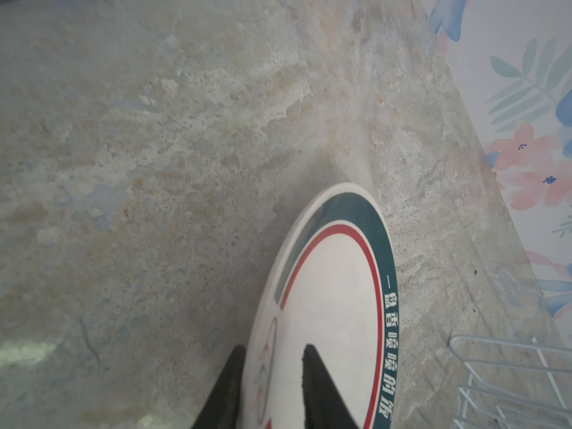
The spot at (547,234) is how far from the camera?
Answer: 43.7 cm
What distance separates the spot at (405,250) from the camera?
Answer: 24.1 cm
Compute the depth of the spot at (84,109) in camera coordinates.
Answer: 10.6 cm
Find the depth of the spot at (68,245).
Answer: 9.6 cm
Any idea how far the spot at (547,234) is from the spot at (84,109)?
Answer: 64.1 cm
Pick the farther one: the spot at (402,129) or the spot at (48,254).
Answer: The spot at (402,129)
